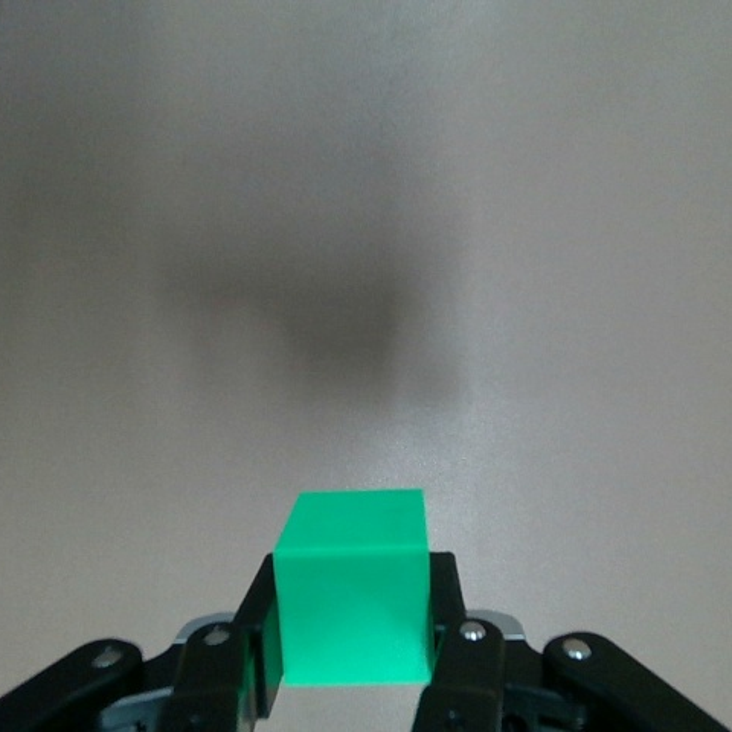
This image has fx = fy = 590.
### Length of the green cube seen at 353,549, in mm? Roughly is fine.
approx. 50mm

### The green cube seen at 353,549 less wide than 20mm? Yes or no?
no

